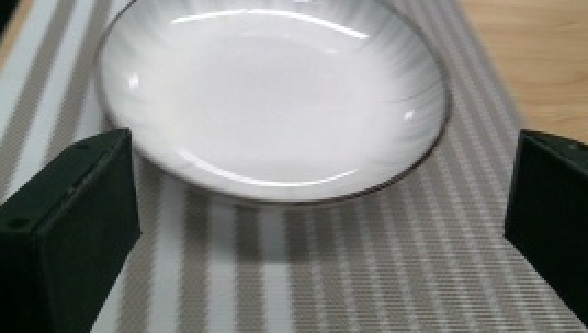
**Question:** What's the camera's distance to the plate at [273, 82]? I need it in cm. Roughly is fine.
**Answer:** 27 cm.

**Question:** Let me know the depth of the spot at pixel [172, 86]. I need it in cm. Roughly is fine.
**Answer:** 25 cm.

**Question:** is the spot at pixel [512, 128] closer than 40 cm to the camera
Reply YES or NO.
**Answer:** YES.

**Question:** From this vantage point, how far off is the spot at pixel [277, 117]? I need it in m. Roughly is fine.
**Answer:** 0.25 m.

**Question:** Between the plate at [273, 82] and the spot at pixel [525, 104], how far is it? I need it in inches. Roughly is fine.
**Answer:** 6 in.

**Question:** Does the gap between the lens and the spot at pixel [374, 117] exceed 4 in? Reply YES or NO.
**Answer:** YES.

